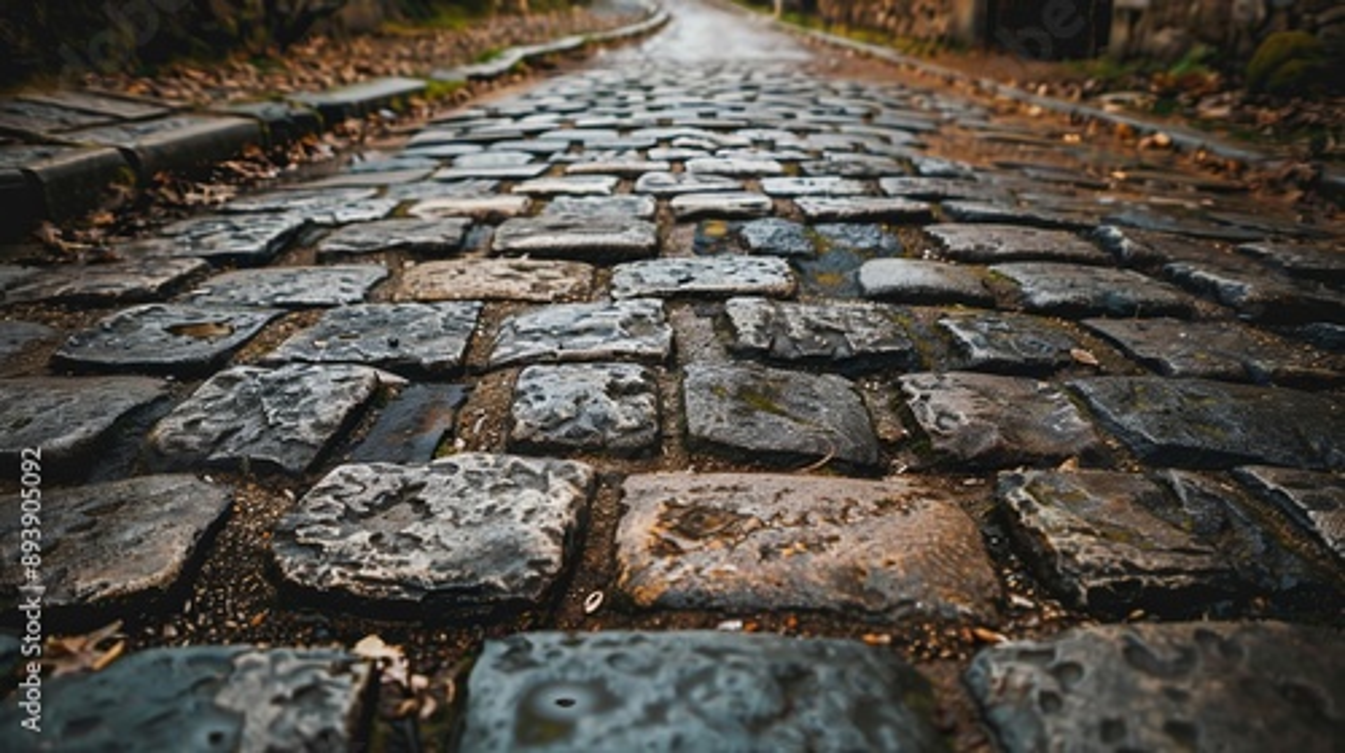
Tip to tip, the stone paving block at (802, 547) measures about 200 mm.
